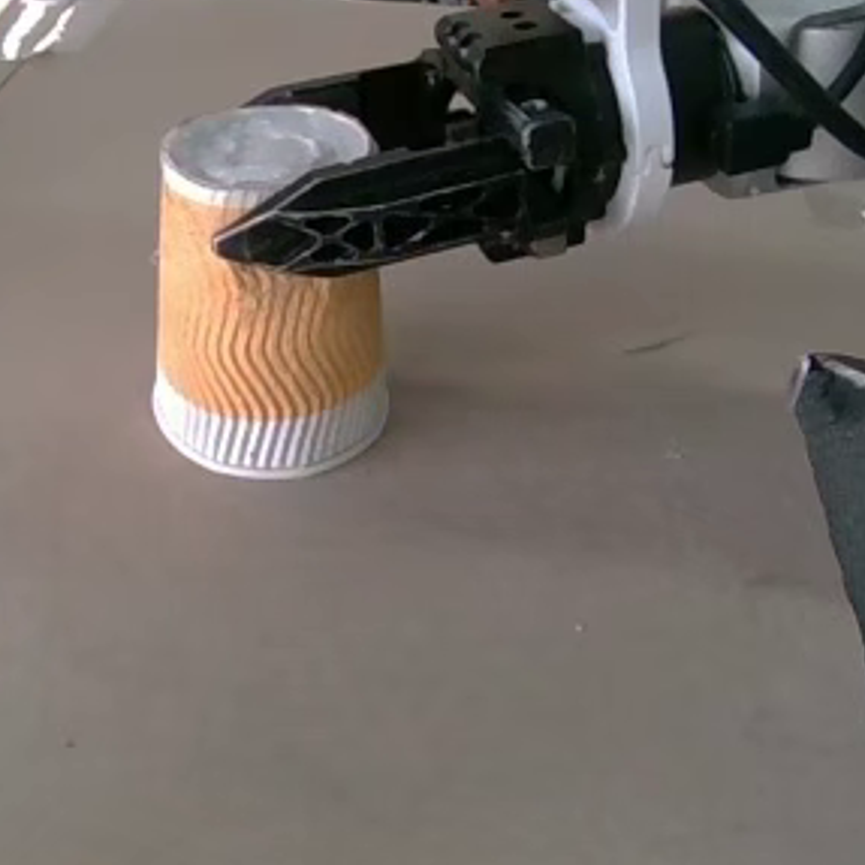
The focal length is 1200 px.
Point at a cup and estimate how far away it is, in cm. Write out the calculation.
Pixel: (269, 384)
Opposite edges: (271, 106), (271, 477)
Apparent span = 477 - 106 = 371 px
Actual span ≈ 10.1 cm
Distance = focal length · actual span / apparent span = 1200 · 10.1 / 371 = 32.7 cm
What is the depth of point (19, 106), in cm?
53.4
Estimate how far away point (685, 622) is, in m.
0.29
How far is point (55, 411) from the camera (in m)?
0.36
